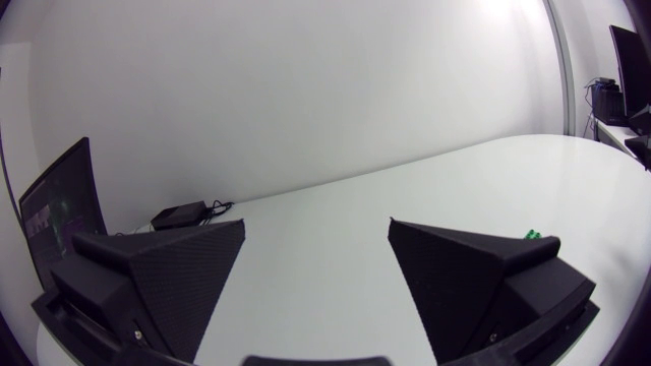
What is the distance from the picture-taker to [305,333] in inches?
11.01

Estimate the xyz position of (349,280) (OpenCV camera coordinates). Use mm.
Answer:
(62, 204, 373)

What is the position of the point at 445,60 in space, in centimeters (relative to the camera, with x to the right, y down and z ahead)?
(48.6, -39.1, 69.8)

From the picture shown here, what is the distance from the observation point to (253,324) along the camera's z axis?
0.31 m

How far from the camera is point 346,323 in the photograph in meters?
0.28

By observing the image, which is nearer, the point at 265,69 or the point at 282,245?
the point at 282,245

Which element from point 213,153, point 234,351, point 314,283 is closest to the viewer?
point 234,351

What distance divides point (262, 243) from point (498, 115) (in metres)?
1.04

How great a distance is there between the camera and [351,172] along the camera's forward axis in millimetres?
837

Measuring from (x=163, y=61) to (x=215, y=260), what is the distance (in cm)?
94.6

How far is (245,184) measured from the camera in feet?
2.81

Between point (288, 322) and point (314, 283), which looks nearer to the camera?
point (288, 322)

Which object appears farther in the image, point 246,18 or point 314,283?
point 246,18

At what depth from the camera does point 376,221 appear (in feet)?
1.73

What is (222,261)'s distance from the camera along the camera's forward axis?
0.261 feet

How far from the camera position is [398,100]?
0.75 m

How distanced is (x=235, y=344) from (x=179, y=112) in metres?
0.80

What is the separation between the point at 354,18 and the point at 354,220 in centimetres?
64.3

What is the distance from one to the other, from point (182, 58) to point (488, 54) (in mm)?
1223

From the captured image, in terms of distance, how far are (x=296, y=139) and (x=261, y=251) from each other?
1.347 ft

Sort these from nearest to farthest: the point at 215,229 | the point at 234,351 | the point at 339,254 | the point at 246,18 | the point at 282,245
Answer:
the point at 215,229 → the point at 234,351 → the point at 339,254 → the point at 282,245 → the point at 246,18

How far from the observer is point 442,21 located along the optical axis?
64.8 centimetres

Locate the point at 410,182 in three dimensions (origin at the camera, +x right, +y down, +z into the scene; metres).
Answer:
(0.293, 0.052, 0.664)
